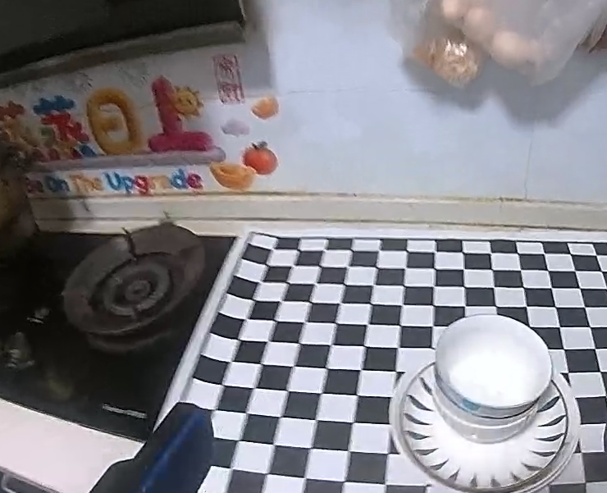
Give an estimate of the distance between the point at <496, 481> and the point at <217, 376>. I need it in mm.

360 mm

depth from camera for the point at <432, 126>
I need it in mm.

703 mm

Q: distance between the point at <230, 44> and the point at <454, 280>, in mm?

478 mm

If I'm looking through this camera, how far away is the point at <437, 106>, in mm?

678 mm

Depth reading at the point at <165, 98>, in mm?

783 mm

